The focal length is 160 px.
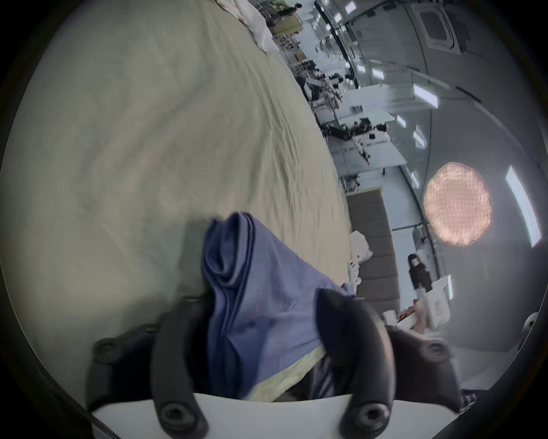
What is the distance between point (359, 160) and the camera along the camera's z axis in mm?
2876

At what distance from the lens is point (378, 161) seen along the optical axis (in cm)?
259.7

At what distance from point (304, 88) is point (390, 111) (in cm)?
372.3

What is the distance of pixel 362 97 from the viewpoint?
152.86 inches

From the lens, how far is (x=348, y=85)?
432.1 cm

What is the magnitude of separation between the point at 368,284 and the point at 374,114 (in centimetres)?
449.7

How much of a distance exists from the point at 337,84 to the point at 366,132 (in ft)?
6.055

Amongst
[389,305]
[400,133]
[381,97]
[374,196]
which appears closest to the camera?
[389,305]

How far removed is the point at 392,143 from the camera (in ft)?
8.836

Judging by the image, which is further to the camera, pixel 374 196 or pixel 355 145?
pixel 355 145

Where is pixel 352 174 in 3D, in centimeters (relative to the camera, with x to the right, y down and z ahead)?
(149.6, -86.6, 277.4)

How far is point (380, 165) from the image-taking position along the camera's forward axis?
2509 millimetres

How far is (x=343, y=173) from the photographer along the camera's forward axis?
2908 millimetres

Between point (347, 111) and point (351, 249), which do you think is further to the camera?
point (347, 111)

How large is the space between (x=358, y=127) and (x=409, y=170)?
634.7cm

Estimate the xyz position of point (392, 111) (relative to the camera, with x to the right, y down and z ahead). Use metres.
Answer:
(4.215, -3.892, 3.870)

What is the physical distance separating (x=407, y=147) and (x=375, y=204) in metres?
7.923

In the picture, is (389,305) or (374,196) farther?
(374,196)

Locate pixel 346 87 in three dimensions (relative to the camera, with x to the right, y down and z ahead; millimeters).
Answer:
(2759, -5052, 4396)

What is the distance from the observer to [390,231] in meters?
1.065

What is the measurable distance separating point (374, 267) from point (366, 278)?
0.102 meters

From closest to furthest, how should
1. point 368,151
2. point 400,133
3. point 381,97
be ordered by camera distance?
1. point 368,151
2. point 381,97
3. point 400,133

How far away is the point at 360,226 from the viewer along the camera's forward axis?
122.0 cm
